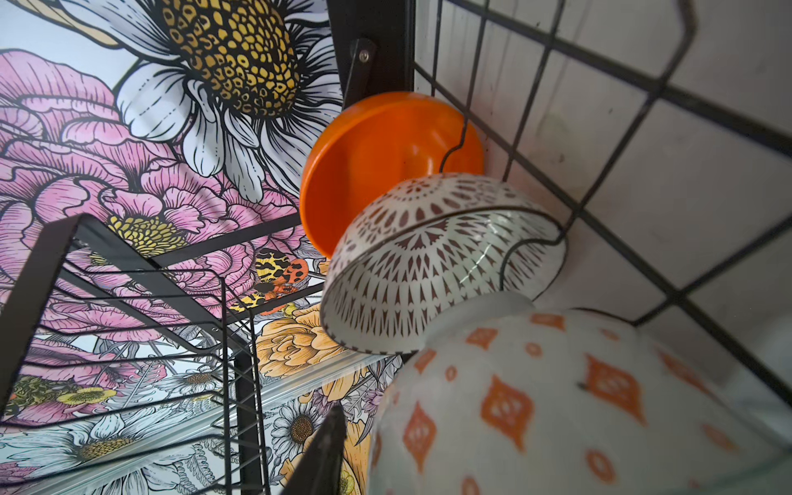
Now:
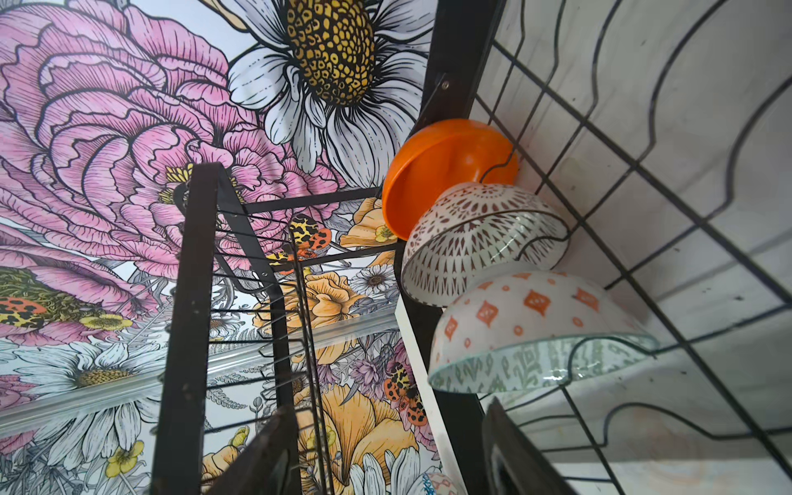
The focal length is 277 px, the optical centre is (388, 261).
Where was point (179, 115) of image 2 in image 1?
[76, 164]
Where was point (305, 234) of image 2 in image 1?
[276, 269]
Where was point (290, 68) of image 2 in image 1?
[191, 83]
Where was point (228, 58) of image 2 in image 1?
[109, 85]
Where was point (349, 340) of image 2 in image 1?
[359, 370]
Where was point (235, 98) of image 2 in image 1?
[137, 132]
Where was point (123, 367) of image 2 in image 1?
[123, 435]
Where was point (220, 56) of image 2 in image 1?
[99, 84]
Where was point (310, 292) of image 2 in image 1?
[302, 327]
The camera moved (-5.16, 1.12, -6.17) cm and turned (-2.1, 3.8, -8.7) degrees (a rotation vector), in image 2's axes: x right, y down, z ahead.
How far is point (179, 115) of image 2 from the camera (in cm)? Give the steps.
In image 1: (76, 164)
Lens distortion: small, but non-square pixels can throw off triangulation
Depth by eye ≈ 26.6 cm
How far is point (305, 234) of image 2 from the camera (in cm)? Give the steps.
In image 1: (276, 269)
Lens distortion: small
Without the rotation = (276, 269) rotated by (2.1, -3.8, 8.7) degrees = (255, 240)
Shift in x = 255 - 305 = -50 px
Pixels from centre = 255 - 388 = -133 px
Depth = (focal length × move right - pixels from centre × move ahead) / shift = (277 × (-5.16) - (-133) × (-6.17)) / (-50) = (-1429.32 - 820.61) / (-50) = -2249.93 / (-50) = 45.0 cm
